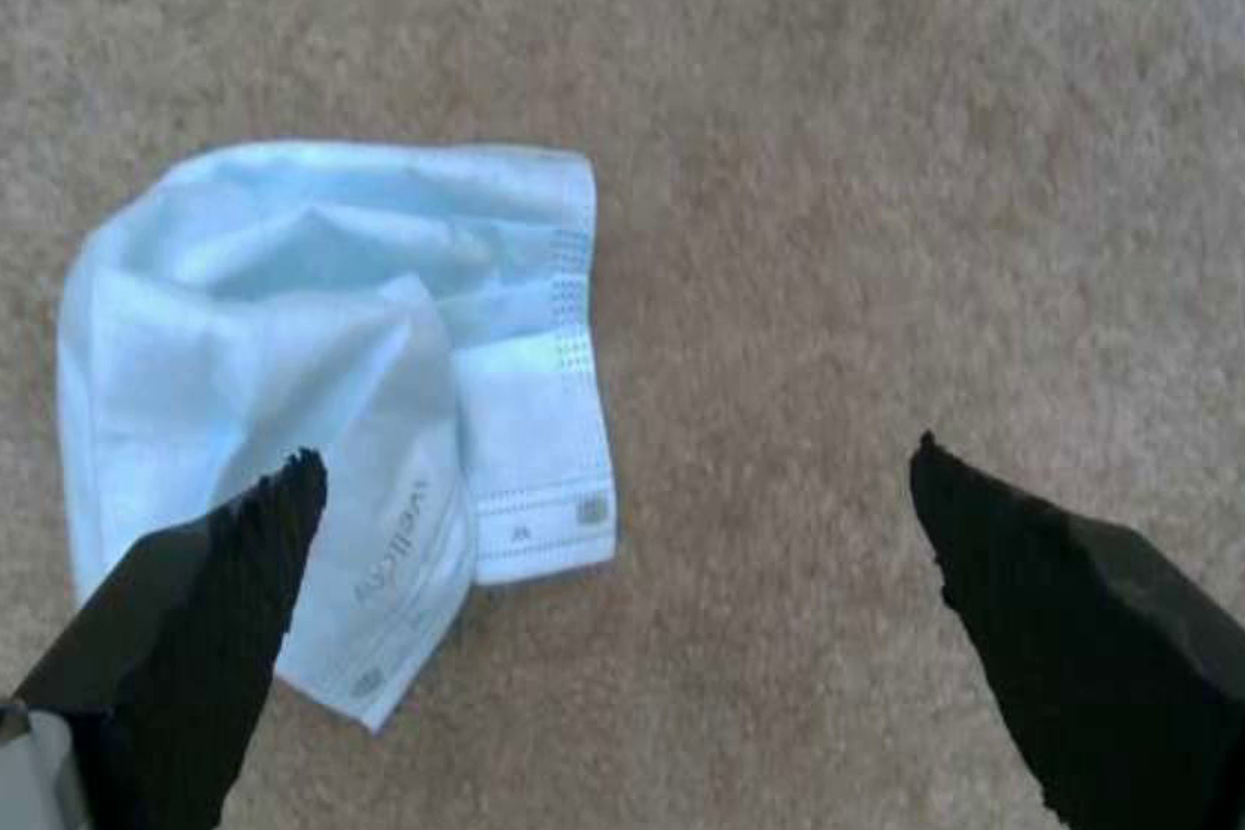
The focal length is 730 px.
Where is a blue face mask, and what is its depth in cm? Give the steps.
Pixel: (371, 306)
Edges: (63, 453), (601, 417)
Apparent size = √((601 − 63)² + (453 − 417)²) = 539 px
Physical size ≈ 11.1 cm
Distance from the camera = focal length × physical size / apparent size = 730 × 11.1 / 539 = 15.0 cm
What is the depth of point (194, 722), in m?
0.081
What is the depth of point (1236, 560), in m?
0.211
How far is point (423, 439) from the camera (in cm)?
15.2
